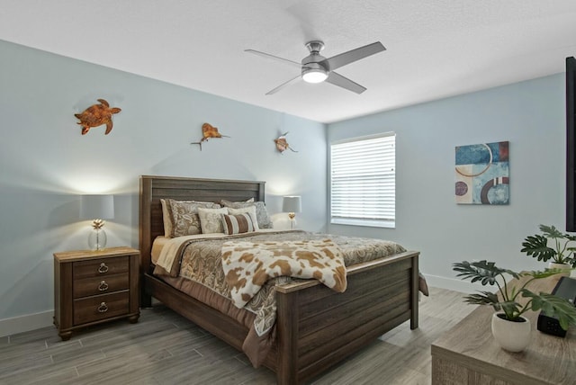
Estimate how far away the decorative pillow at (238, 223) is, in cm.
355.7
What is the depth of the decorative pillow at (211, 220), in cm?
353.3
